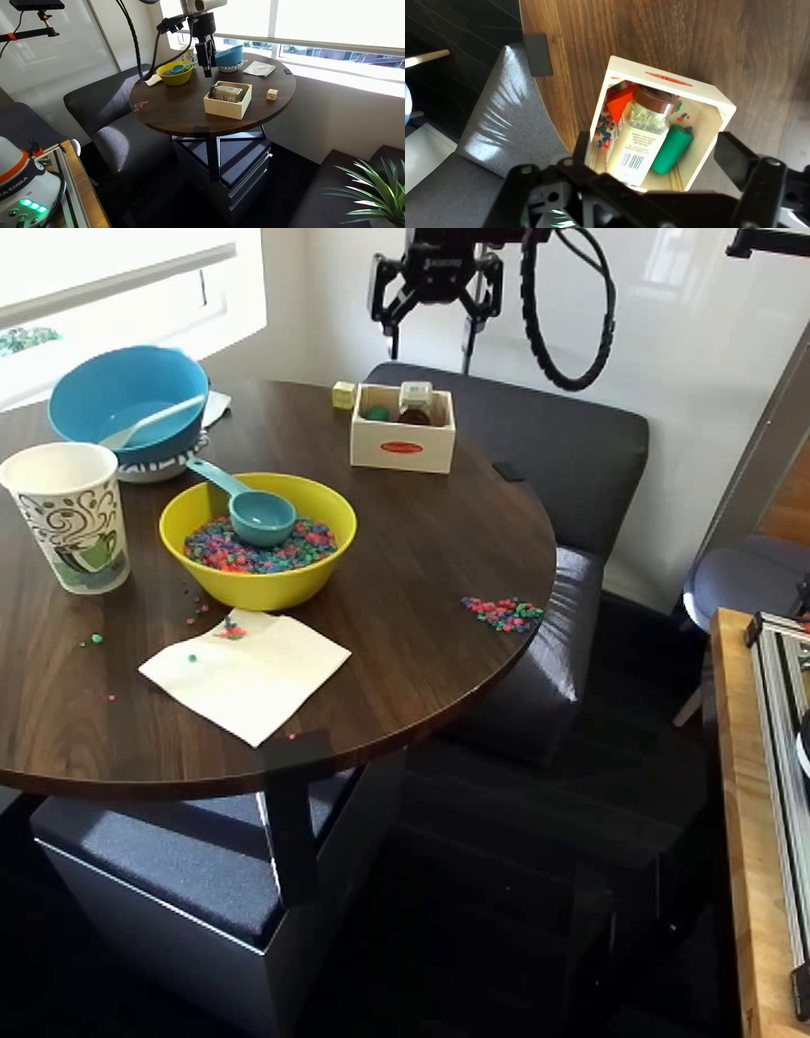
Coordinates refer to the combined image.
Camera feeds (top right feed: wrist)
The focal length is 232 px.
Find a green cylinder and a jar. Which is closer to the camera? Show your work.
Green cylinder: pixel (672, 149), depth ≈ 28.9 cm
Jar: pixel (639, 140), depth ≈ 22.9 cm
Compare the depths: 22.9 < 28.9
Closer: jar
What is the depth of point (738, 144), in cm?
13.5
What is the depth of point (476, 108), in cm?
112.2
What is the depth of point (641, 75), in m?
0.237
